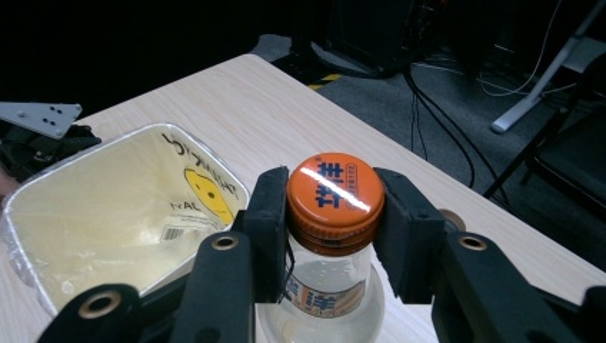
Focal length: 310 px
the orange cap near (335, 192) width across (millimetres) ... 25
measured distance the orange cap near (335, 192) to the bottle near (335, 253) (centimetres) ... 1.7
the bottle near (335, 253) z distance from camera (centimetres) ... 8.4
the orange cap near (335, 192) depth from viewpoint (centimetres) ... 8.5
